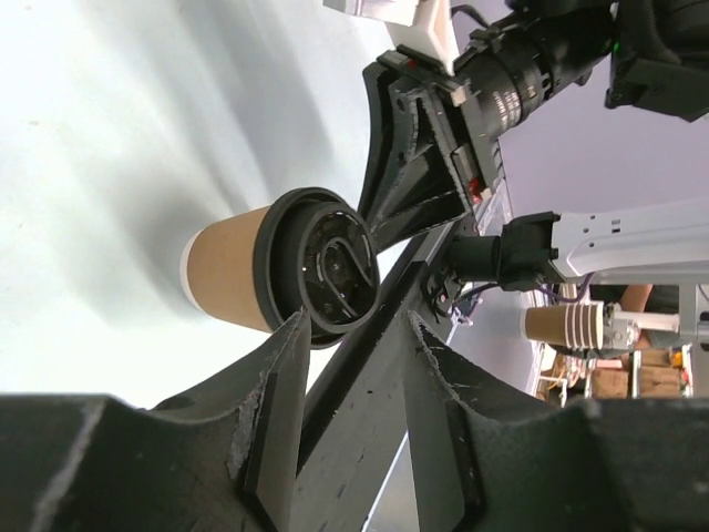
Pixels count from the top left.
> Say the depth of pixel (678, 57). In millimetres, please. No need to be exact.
230
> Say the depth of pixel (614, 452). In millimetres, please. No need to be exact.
32
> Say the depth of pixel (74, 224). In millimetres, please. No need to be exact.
221
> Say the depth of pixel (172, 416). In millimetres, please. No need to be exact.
66
